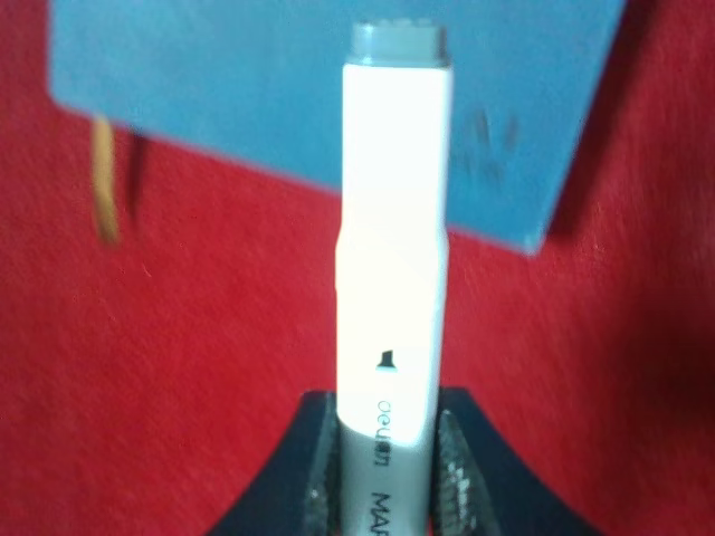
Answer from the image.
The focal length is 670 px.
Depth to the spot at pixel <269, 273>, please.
23.5 centimetres.
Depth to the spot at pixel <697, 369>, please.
20.0 centimetres.
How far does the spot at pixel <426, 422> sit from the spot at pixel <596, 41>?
10.2 centimetres.
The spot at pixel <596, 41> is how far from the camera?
15.5 centimetres.
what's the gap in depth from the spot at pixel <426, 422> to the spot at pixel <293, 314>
13.6 centimetres.
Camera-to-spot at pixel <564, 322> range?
20.4 centimetres.
